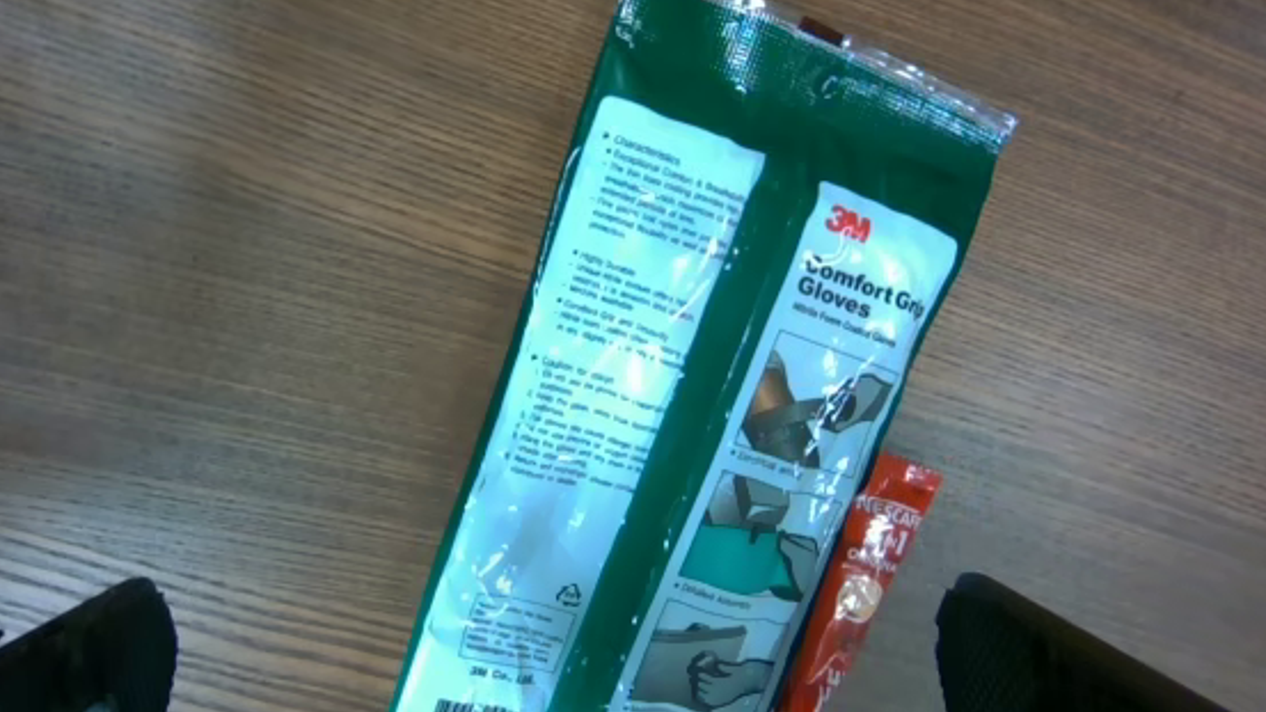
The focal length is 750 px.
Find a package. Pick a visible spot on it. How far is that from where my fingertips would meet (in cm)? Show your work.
Where the fingertips would meet: at (551, 621), depth ≈ 9.5 cm
Package: at (774, 184), depth ≈ 22.4 cm
Forward = object depth - fingertip depth = 22.4 - 9.5 = 12.9 cm
Right of the fingertips ≈ 6.6 cm
Down from the fingertips ≈ -8.6 cm
Total distance = √(forward² + right² + down²) = √(12.9² + 6.6² + (-8.6)²) = 16.9 cm
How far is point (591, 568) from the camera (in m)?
0.241
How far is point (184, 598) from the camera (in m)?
0.239
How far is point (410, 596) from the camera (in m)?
0.249
